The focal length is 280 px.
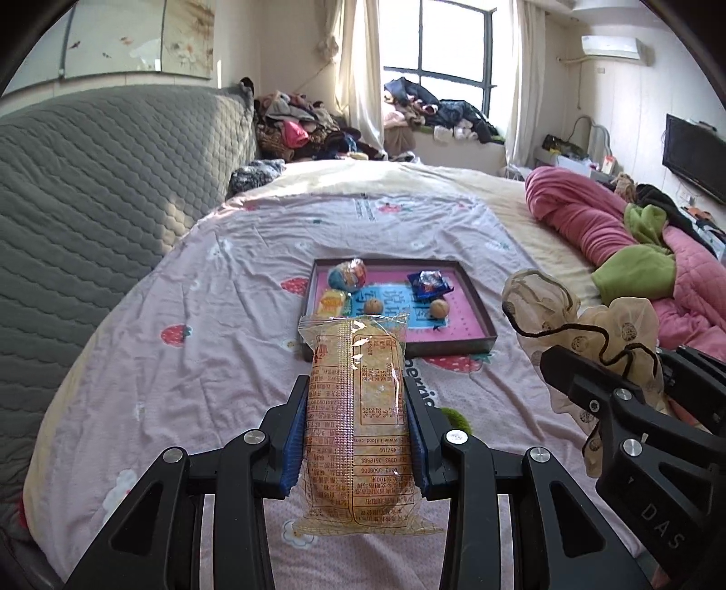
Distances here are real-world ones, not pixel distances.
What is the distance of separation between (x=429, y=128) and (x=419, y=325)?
2714mm

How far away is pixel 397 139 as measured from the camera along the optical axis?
2.339m

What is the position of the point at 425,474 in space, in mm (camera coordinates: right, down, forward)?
(19, 46, 68)

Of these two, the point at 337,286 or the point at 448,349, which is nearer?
the point at 448,349

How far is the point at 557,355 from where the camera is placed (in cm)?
10.1

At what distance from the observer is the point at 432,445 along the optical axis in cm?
7.5

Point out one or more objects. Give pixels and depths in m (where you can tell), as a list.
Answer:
- round blue-and-orange snack (348, 274): 0.491 m
- wrapped yellow bread packet (356, 409): 0.096 m
- dark-rimmed pink tray (481, 308): 0.461 m
- grey quilted headboard (91, 191)
- blue packet (429, 283): 0.506 m

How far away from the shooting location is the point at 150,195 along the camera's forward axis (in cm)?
60.9

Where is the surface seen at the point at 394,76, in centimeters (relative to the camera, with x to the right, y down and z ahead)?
(41.7, -274.5, 240.2)

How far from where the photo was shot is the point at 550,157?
2154 millimetres

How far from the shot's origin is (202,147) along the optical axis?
0.874 metres

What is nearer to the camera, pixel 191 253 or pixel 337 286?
pixel 337 286

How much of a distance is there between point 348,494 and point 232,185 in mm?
1362

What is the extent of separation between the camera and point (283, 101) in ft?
5.099

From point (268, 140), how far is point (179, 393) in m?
1.716

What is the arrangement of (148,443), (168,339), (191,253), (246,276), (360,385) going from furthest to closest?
(191,253)
(246,276)
(168,339)
(148,443)
(360,385)

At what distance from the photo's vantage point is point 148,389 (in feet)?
1.052

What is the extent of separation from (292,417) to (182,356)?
0.387 m
